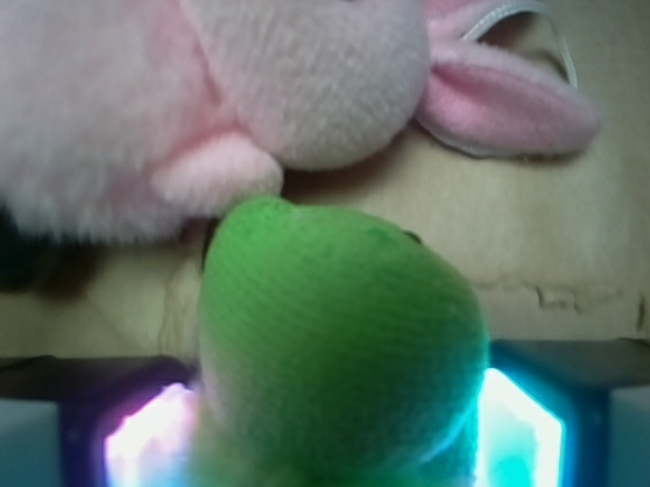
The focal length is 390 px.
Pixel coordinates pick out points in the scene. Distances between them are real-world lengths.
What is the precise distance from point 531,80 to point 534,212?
0.02 m

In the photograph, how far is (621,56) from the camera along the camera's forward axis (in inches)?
2.89

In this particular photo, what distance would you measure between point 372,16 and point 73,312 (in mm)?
73

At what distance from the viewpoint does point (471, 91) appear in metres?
0.06

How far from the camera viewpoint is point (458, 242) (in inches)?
2.74

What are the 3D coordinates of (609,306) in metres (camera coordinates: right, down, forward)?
(0.050, 0.011, 0.066)

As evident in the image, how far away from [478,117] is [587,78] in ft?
0.10

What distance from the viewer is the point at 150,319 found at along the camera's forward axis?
6.9 centimetres

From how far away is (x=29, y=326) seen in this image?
0.235 ft

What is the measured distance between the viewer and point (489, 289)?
68 mm

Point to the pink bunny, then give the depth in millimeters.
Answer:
(193, 86), 46 millimeters

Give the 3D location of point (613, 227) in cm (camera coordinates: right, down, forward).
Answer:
(5.3, -0.3, 6.8)

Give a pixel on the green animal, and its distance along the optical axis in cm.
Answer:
[340, 355], 4.5 cm

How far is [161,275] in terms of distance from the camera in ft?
0.23

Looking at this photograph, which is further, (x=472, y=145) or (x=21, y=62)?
(x=472, y=145)

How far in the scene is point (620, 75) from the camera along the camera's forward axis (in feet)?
0.24

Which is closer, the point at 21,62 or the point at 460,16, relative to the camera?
the point at 21,62

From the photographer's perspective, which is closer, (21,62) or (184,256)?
(21,62)
